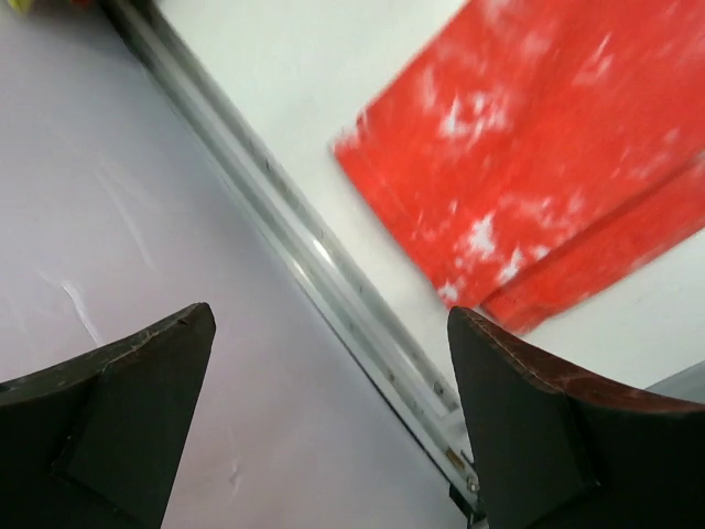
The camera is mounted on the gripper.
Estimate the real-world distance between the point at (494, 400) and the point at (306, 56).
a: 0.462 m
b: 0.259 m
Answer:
b
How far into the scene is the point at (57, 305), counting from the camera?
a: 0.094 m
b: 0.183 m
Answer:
b
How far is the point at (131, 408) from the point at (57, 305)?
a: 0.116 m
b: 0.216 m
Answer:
a
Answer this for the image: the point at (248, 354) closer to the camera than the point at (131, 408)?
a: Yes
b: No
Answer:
b
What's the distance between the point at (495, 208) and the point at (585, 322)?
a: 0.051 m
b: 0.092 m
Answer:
b
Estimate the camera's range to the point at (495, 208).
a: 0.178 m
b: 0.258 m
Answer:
b
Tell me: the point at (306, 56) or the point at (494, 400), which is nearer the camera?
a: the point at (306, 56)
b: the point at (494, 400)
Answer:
b
